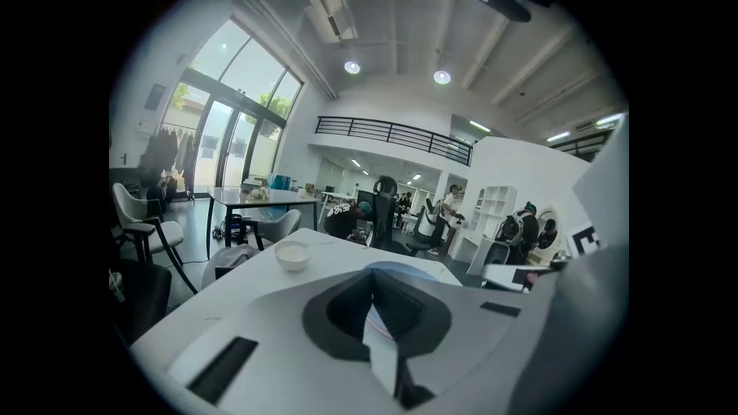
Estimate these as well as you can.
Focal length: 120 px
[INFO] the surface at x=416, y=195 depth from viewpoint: 8.02 m
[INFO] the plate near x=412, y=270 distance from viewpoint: 0.36 m
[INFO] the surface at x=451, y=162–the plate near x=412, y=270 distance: 4.54 m
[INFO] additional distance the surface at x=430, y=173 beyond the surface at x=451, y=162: 1.29 m
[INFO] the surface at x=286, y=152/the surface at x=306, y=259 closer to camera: the surface at x=306, y=259
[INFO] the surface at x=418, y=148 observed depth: 3.89 m
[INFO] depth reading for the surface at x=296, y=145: 3.93 m
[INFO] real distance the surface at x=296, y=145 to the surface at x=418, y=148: 4.52 m
